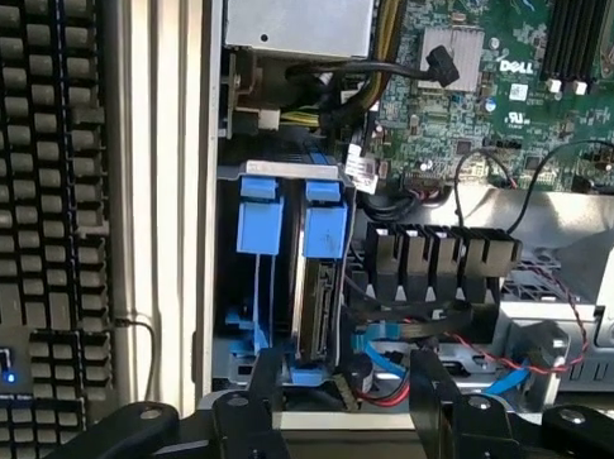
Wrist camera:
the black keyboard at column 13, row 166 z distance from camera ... 13.8 inches
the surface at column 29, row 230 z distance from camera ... 14.4 inches
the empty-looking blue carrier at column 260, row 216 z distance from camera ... 9.7 inches
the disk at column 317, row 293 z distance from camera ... 10.5 inches
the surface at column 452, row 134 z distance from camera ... 15.1 inches
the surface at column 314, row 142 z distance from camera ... 13.1 inches
